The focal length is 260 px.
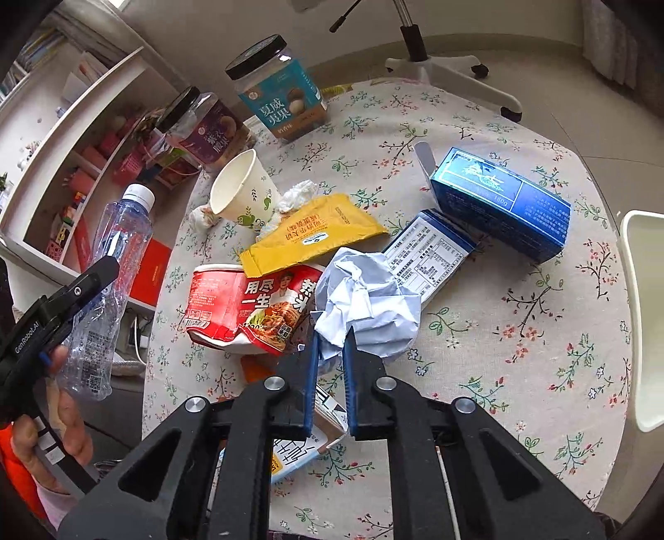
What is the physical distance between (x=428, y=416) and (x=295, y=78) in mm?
364

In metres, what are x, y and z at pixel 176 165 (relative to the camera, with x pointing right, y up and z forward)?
(-0.784, 0.535, 1.032)

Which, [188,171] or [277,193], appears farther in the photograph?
[188,171]

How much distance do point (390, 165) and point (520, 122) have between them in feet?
1.92

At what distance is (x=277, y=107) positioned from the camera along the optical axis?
0.973ft

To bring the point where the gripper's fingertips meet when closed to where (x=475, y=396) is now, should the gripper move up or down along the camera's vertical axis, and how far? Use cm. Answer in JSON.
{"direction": "down", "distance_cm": 5.4}

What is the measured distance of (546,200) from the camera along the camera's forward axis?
0.406ft

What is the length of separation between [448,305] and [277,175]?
275 millimetres

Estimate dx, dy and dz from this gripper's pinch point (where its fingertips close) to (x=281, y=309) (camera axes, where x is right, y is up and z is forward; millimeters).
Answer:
(-40, 7, 66)

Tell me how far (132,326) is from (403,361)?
105.0 cm

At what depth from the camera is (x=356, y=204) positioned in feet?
0.86

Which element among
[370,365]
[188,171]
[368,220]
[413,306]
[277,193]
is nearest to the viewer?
[370,365]

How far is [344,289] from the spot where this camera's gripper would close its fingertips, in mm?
28

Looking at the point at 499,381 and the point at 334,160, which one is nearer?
the point at 499,381

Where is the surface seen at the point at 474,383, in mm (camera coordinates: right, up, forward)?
(103, -81, 153)

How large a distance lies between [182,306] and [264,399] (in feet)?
1.06

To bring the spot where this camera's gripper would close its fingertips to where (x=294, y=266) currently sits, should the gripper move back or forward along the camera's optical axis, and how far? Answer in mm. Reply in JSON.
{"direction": "forward", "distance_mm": 84}

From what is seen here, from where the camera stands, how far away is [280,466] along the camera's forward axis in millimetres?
154

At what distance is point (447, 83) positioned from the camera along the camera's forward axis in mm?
501

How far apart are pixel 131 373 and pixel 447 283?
0.54 m

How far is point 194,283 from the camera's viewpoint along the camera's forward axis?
0.767 ft

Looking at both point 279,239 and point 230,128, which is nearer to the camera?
point 279,239

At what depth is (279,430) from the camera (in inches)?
2.50

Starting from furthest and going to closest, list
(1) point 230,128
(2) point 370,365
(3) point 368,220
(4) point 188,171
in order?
(4) point 188,171 → (1) point 230,128 → (3) point 368,220 → (2) point 370,365

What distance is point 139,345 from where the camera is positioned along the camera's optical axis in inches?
28.49

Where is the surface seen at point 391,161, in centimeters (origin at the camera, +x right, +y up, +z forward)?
(6.6, 12.3, 26.3)

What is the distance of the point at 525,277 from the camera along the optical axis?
0.16 meters
